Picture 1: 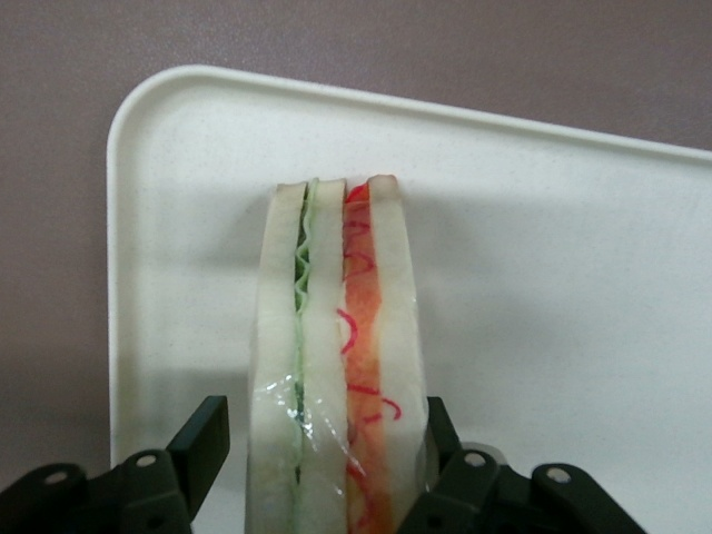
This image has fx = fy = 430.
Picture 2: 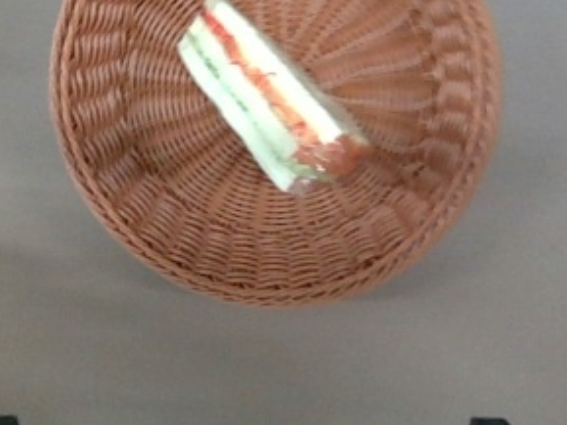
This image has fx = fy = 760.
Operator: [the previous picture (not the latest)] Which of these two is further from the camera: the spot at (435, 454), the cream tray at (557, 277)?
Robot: The cream tray at (557, 277)
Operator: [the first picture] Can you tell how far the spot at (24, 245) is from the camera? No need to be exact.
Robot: Around 17 cm
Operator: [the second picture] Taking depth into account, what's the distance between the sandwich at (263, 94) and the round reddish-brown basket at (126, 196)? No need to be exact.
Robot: Around 14 cm
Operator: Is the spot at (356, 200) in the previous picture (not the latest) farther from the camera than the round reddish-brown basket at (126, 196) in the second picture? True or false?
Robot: False
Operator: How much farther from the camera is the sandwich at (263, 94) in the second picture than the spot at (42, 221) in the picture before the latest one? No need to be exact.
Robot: 29 cm
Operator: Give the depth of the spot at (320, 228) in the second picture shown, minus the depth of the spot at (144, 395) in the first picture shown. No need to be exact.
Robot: 37 cm
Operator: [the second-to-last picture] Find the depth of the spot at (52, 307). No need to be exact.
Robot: Around 17 cm
